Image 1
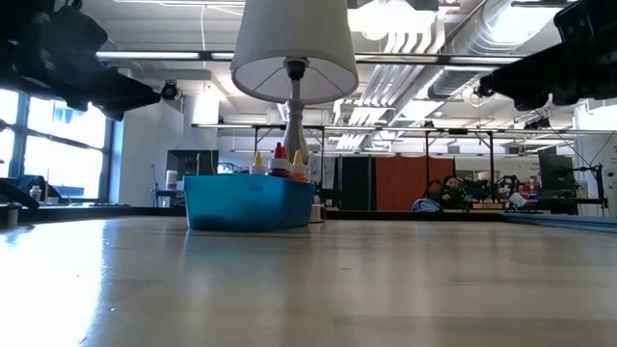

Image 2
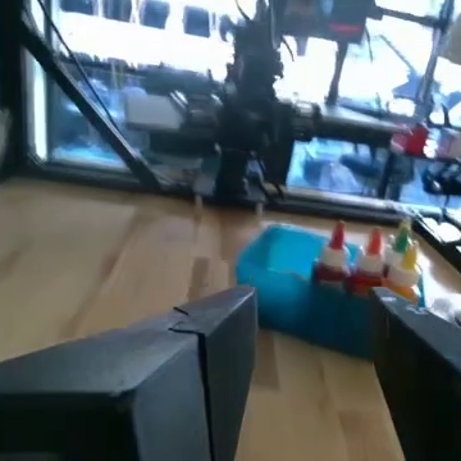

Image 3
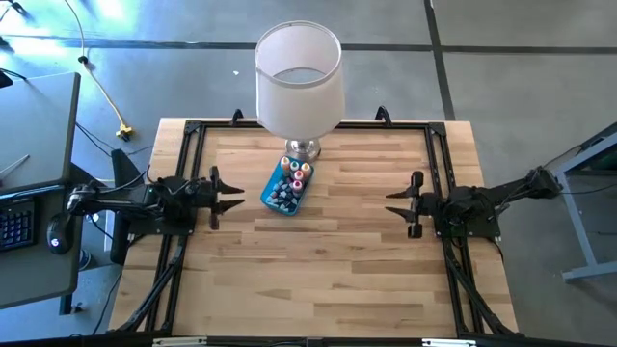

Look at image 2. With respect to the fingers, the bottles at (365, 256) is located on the right.
